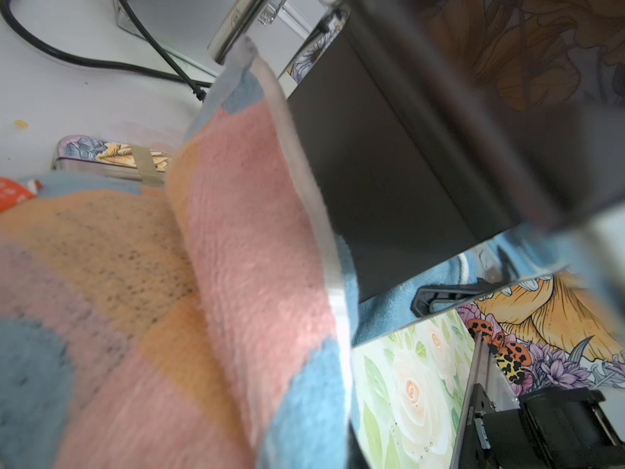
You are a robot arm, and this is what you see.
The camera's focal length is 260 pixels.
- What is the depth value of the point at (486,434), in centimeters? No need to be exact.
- Approx. 37 centimeters.
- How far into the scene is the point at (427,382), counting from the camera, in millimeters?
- Approx. 363 millimeters.
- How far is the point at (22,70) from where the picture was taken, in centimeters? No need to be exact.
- Approx. 18 centimeters.
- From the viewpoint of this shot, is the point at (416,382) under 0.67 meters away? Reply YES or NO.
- YES.
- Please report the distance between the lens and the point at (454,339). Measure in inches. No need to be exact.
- Approx. 20 inches.
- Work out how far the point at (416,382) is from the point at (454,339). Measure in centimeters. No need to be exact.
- Approx. 21 centimeters.
